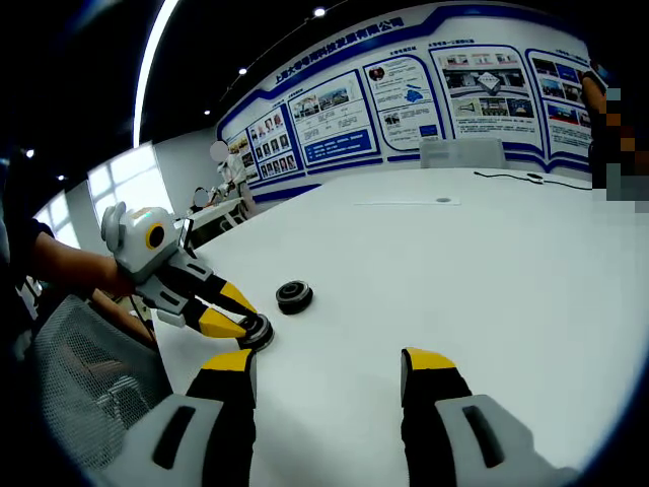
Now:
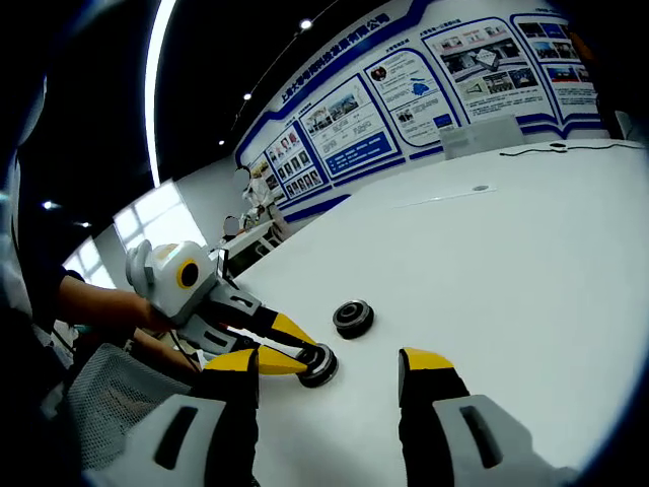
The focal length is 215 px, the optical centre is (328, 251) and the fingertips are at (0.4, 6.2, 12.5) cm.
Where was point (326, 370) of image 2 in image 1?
[262, 337]
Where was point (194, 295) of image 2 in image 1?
[156, 257]
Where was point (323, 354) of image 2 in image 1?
[262, 323]
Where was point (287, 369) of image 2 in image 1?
[229, 332]
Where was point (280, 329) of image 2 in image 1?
[227, 295]
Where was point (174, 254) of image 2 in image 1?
[146, 216]
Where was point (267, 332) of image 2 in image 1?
[215, 297]
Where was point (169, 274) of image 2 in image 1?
[140, 233]
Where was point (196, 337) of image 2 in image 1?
[152, 295]
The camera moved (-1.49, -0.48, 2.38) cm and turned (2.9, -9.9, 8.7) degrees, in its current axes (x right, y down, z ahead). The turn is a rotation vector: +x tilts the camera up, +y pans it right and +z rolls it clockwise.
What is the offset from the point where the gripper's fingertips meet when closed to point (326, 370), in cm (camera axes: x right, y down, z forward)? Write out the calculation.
Match in image 1: (262, 337)
Lens distortion: too large to triangulate
Depth by eye ~ 16.7 cm
Right of the camera ~ -0.2 cm
Down from the camera ~ 10.3 cm
Offset = (right, down, depth) - fingertips = (-0.2, 10.3, 16.7) - (0.4, 6.2, 12.5) = (-0.6, 4.1, 4.2) cm
Would the fingertips close on that exact spot? no
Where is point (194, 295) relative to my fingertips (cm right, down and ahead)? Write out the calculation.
Match in image 1: (156, 257)
Lens distortion: too large to triangulate
Depth by eye ~ 17.1 cm
Right of the camera ~ -12.7 cm
Down from the camera ~ 4.2 cm
Offset = (right, down, depth) - fingertips = (-12.7, 4.2, 17.1) - (0.4, 6.2, 12.5) = (-13.1, -2.0, 4.6) cm
Would the fingertips close on that exact spot? no
